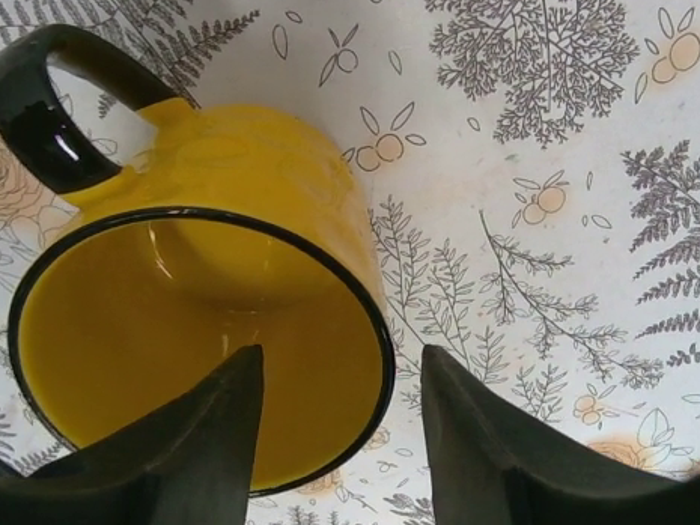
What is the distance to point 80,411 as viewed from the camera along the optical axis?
149mm

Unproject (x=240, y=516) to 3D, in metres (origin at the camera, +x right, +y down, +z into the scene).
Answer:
(-0.022, 0.051, 0.118)

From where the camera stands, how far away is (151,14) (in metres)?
0.175

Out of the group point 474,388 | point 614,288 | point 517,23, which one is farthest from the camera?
point 614,288

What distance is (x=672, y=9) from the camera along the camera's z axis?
0.177 m

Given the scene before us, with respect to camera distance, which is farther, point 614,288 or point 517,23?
point 614,288

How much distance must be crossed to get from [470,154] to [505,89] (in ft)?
0.076

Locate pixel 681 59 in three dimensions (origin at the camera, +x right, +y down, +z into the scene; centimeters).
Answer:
(10.3, -6.3, 18.5)

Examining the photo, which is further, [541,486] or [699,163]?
[699,163]

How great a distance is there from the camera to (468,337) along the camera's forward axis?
24.0cm

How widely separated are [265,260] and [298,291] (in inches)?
0.63

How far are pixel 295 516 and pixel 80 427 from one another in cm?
17.9

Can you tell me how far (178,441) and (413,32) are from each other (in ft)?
0.463

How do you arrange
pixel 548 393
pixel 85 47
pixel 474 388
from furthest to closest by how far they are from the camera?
pixel 548 393 > pixel 85 47 > pixel 474 388

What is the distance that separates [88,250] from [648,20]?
0.173 m

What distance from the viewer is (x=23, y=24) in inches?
6.91

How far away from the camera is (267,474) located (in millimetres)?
157

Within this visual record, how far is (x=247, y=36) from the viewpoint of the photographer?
0.179 m

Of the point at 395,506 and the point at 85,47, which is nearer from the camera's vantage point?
the point at 85,47

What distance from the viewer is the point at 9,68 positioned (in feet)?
0.372

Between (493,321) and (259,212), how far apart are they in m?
0.143

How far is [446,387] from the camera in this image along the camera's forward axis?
111mm

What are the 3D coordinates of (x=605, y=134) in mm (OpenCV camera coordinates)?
(85, -42, 197)
